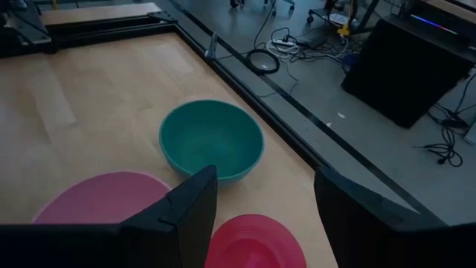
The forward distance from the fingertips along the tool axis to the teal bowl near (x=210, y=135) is 11.8 in.
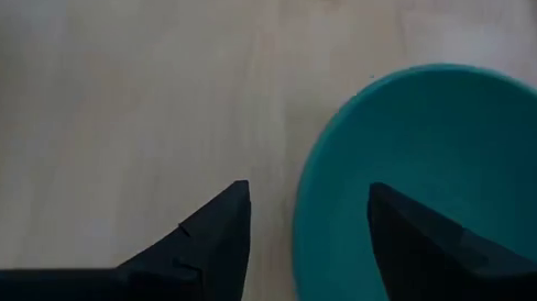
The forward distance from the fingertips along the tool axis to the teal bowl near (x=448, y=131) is 2.9 in.
